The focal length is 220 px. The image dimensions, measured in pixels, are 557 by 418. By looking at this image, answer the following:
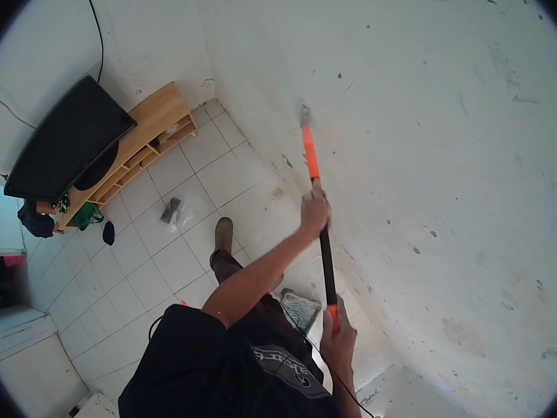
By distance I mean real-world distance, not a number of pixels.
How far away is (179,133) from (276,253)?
1.139m

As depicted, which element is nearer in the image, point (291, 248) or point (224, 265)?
point (291, 248)

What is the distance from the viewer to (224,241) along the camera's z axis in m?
1.279

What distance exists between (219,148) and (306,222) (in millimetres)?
1161

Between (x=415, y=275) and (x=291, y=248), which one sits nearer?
(x=291, y=248)

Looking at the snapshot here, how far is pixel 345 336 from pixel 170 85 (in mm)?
1452

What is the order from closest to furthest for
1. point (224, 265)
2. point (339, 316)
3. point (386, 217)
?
point (339, 316)
point (386, 217)
point (224, 265)

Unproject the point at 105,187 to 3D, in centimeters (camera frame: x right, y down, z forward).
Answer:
(-113.6, -14.3, 106.4)

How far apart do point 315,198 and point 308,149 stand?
0.151 meters

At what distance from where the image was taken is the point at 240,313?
15.55 inches

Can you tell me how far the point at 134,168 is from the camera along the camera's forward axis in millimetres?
1169

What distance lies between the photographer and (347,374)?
1.015 ft

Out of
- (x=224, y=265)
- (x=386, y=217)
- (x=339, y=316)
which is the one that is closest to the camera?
(x=339, y=316)

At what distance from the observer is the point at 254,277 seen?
40.8 cm

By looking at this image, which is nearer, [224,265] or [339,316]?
[339,316]

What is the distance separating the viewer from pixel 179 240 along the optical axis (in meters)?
1.309

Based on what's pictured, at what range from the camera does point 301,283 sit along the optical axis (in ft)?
4.467

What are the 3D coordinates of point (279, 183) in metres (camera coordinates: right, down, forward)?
(0.008, -0.172, 1.431)

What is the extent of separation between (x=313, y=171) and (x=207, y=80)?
1.218 meters

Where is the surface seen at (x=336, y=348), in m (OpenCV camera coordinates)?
(0.108, 0.264, 0.332)

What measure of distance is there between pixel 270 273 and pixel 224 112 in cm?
136.9

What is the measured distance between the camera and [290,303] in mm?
1320

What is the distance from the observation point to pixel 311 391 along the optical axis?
24.6 centimetres
